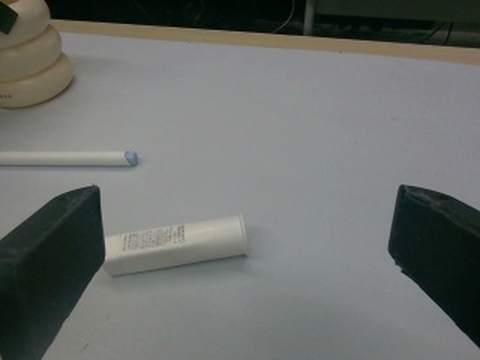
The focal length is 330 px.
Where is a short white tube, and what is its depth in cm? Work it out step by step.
Pixel: (174, 245)
Edges: (171, 225), (177, 265)
Span in pixels = √((177 - 171)² + (265 - 225)²) = 40 px
Physical span ≈ 2.4 cm
Depth = focal length × physical span / span in pixels = 330 × 2.4 / 40 = 19.8 cm
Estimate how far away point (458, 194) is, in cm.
22.3
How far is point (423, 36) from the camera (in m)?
1.636
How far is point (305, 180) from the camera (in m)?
0.245
